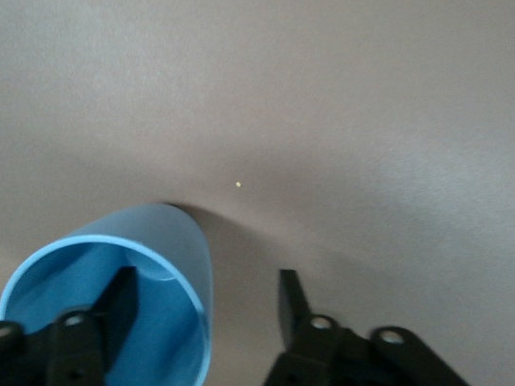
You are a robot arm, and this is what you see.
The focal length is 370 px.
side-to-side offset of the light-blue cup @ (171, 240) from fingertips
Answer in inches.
left: 0.5 inches
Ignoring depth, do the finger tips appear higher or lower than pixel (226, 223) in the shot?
lower
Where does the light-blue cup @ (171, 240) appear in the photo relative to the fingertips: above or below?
above
